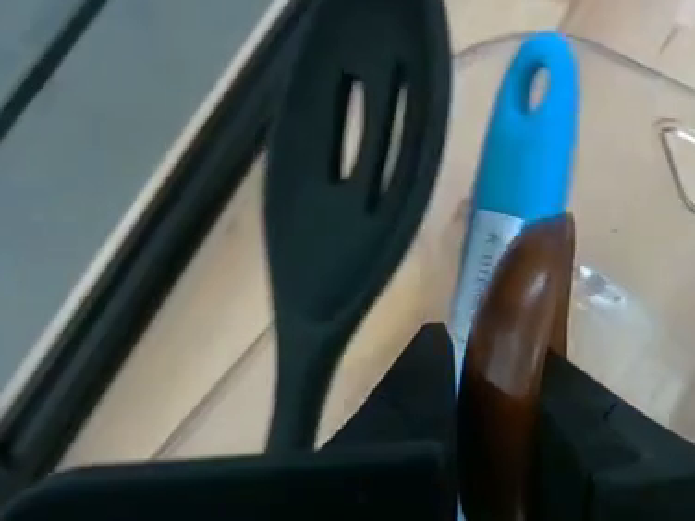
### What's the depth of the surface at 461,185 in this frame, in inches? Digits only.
9.4

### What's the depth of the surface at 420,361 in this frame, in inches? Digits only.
3.4

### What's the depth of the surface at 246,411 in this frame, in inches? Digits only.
9.4

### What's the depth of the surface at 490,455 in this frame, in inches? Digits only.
3.0

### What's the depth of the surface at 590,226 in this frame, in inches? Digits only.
8.5

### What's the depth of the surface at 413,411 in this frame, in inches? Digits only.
2.8

